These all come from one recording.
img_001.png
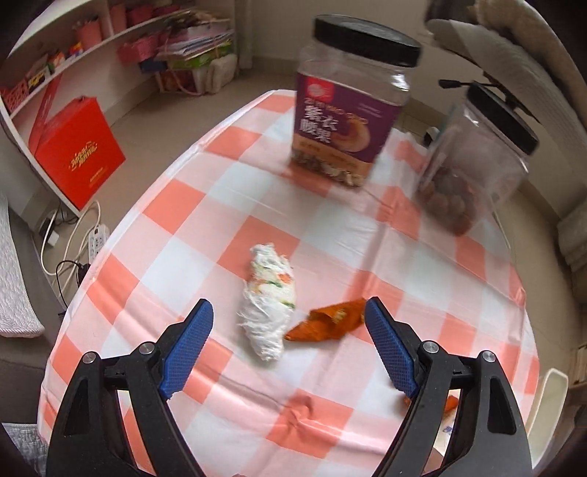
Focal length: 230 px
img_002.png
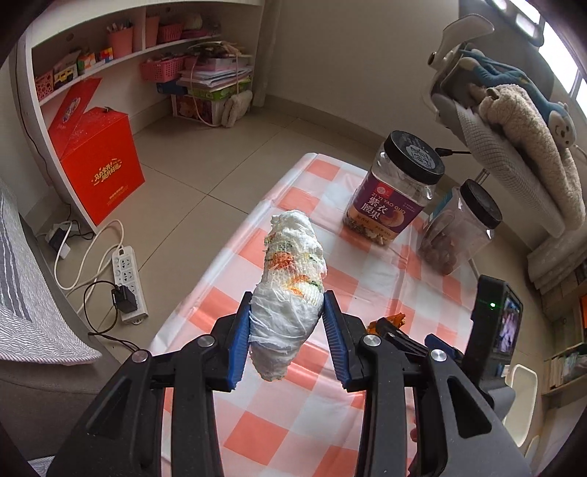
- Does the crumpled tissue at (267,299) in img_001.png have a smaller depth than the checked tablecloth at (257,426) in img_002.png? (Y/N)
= Y
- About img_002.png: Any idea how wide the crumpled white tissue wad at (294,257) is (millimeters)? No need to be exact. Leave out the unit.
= 35
